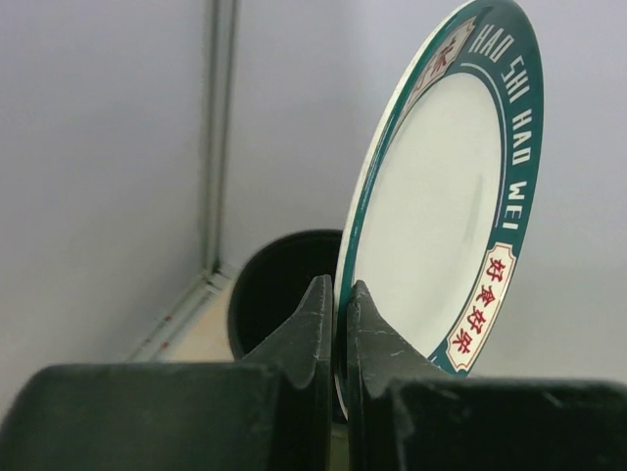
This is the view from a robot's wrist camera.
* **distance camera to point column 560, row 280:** 0.556 m
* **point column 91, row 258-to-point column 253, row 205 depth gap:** 0.198 m
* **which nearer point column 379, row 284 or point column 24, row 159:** Point column 379, row 284
